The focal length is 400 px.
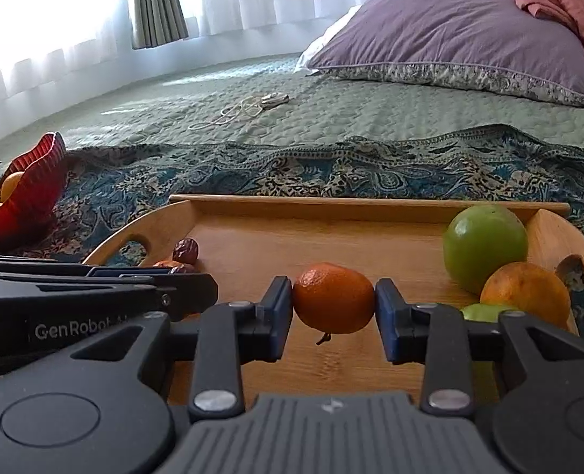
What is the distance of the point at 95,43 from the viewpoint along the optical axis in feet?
4.357

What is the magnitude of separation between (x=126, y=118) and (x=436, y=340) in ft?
3.461

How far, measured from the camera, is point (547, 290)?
0.556ft

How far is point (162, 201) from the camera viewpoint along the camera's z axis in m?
0.453

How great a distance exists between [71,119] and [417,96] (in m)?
1.058

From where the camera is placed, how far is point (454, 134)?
1.578ft

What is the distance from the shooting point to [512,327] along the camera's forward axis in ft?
0.260

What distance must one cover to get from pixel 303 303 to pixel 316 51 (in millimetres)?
952

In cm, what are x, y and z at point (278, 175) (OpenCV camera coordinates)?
(-1.6, -7.1, 46.1)

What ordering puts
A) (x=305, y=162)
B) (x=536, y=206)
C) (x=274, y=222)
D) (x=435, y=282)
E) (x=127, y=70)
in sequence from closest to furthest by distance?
(x=435, y=282), (x=536, y=206), (x=274, y=222), (x=305, y=162), (x=127, y=70)

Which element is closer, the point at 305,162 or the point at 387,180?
the point at 387,180

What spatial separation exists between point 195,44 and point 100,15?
0.481 meters

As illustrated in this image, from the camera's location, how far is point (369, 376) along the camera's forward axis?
0.674 ft

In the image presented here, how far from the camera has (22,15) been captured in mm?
992

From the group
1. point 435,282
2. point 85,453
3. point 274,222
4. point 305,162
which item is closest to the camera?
point 85,453

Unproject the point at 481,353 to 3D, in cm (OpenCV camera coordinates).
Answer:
(4.4, 2.9, 8.5)

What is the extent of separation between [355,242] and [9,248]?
0.385 m

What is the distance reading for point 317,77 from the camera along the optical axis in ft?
3.247

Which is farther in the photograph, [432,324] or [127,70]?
[127,70]

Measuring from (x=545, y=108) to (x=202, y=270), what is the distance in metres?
0.627

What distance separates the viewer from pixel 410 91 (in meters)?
0.760

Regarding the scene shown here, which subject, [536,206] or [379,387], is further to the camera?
[536,206]

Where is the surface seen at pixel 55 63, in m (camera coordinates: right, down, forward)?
(-0.884, -0.590, 1.175)
